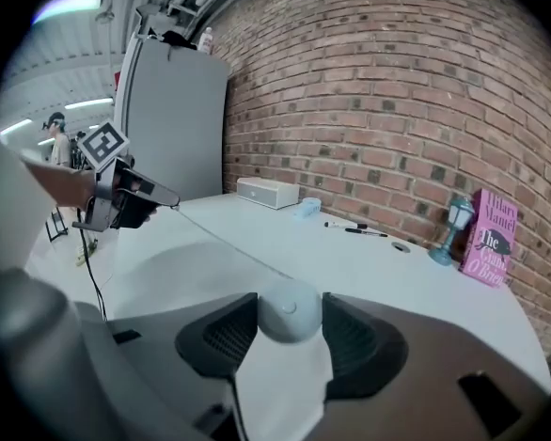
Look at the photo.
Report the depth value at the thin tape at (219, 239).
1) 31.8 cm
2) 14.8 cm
1) 31.8 cm
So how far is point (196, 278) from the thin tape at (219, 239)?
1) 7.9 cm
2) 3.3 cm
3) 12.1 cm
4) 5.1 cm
3) 12.1 cm
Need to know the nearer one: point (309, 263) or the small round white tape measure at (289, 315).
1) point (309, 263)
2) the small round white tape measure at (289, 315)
2) the small round white tape measure at (289, 315)
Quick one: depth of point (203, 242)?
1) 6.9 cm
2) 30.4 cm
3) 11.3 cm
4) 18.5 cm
2) 30.4 cm
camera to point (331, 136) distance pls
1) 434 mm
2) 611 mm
1) 434 mm
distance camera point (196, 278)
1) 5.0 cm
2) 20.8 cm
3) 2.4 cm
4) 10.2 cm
2) 20.8 cm
